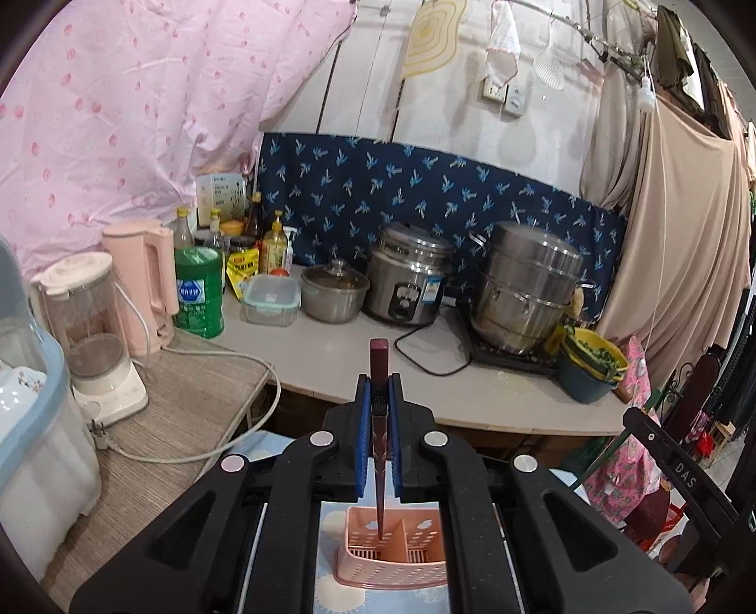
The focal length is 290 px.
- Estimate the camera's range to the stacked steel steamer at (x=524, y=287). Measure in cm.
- roughly 64.4 centimeters
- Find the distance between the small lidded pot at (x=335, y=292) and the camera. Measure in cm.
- roughly 72.4 centimeters
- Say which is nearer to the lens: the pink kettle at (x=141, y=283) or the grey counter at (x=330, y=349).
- the pink kettle
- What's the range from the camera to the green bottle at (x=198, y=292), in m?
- roughly 0.509 meters
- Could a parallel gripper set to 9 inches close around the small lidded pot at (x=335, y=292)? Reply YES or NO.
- YES
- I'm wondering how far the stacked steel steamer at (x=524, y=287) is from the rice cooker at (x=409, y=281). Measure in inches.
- roughly 11.5 inches
